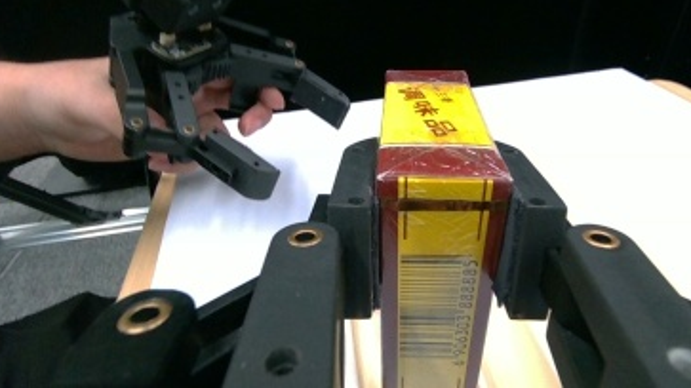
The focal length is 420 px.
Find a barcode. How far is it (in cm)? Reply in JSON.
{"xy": [433, 307], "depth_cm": 9.4}
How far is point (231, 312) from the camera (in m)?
0.068
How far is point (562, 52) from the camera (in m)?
1.102
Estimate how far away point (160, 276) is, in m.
0.255
